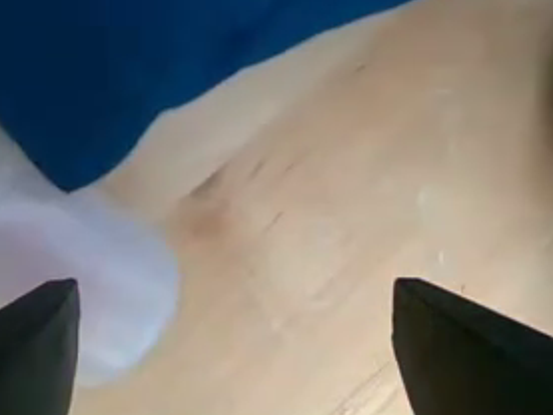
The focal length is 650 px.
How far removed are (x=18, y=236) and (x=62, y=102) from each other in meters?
0.027

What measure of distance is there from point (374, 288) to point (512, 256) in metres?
0.060

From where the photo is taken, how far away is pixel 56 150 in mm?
121

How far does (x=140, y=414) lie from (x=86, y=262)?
0.144 feet

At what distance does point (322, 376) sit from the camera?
7.12 inches

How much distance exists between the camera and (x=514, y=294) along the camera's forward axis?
0.737ft

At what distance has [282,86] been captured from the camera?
154 millimetres

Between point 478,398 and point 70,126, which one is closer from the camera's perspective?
point 478,398

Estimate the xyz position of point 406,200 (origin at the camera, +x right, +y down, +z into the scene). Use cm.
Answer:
(3.5, -0.2, 18.6)

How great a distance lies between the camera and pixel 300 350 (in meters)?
0.175

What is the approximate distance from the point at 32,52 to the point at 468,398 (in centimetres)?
9.0

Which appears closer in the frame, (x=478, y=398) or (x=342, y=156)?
(x=478, y=398)

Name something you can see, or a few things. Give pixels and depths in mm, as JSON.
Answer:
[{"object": "table", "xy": [334, 174], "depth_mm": 169}]

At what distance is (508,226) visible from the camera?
216mm

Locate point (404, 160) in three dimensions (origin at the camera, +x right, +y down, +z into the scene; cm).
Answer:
(3.4, -1.3, 18.2)

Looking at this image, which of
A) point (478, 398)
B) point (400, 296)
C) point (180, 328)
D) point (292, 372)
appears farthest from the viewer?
point (292, 372)

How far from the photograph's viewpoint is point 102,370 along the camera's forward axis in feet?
0.453

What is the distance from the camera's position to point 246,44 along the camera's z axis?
0.141 metres
